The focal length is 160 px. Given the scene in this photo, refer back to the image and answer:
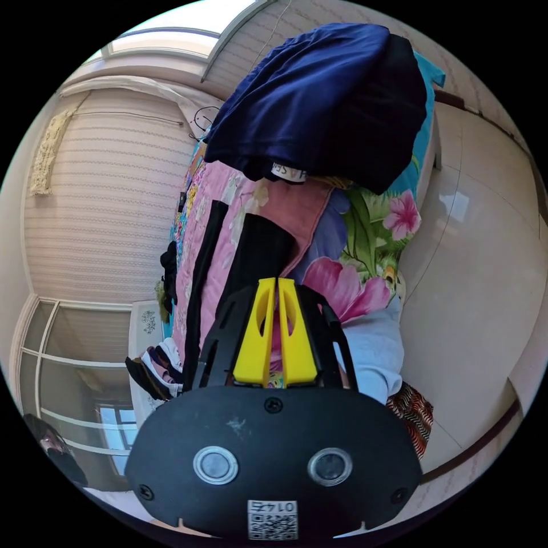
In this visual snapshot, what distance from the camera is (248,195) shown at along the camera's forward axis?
0.246 metres

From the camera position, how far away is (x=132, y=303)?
1.576 meters

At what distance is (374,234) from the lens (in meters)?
0.149

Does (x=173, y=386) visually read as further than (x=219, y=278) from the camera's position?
Yes

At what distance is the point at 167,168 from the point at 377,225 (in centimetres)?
181.3

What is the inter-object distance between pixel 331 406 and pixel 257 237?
197 mm

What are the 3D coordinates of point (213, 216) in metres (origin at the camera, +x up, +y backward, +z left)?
(0.148, -0.344, 0.144)

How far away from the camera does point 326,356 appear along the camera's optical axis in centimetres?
6.4

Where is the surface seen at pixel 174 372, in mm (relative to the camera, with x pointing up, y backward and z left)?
(-507, -687, 550)

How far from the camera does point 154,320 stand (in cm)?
150.4

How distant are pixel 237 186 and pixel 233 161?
13.8 centimetres

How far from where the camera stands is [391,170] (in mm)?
81

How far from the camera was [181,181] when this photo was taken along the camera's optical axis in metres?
1.268

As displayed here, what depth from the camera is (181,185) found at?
4.215 ft

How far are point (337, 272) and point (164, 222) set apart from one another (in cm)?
184.7

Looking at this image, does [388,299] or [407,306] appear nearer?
[388,299]

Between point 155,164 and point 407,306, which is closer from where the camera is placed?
point 407,306

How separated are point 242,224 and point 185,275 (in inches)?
19.31

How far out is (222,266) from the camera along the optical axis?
1.007ft

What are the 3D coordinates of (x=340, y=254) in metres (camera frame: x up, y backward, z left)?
(0.026, -0.156, -0.068)

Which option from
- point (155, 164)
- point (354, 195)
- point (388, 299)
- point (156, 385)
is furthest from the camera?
point (155, 164)

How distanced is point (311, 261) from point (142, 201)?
5.995ft

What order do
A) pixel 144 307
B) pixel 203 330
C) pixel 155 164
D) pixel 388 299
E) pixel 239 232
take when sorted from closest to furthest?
pixel 388 299 < pixel 239 232 < pixel 203 330 < pixel 155 164 < pixel 144 307
